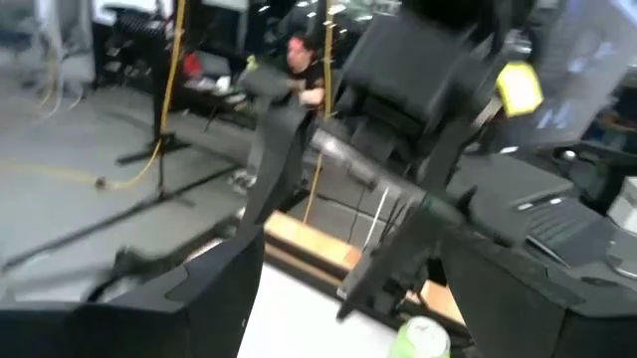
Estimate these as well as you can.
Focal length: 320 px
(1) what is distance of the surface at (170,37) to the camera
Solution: ~202 centimeters
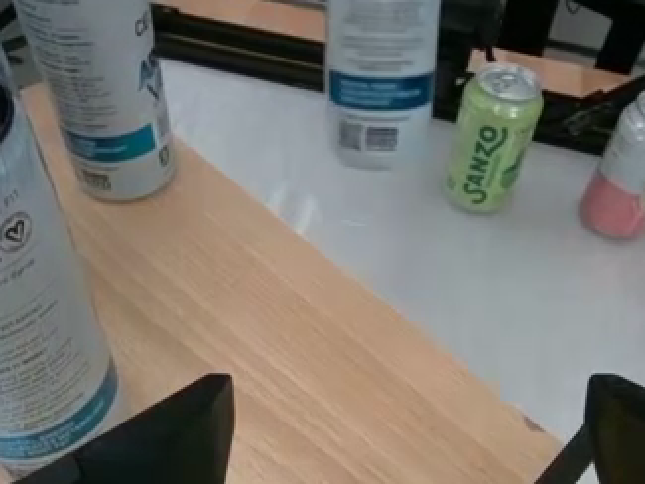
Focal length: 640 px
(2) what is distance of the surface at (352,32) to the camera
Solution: ~31 centimeters
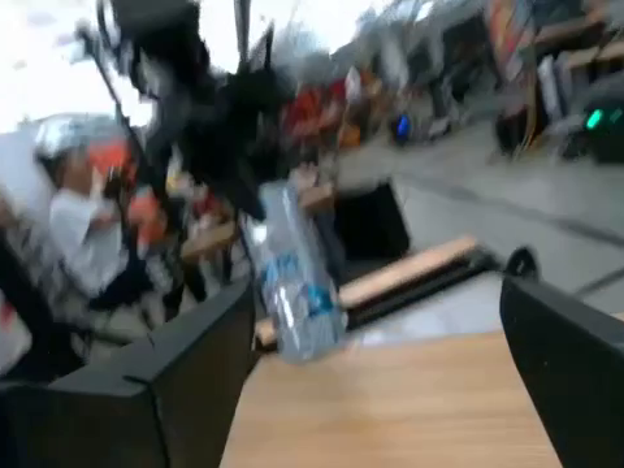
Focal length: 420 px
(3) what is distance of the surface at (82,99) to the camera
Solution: ~385 centimeters
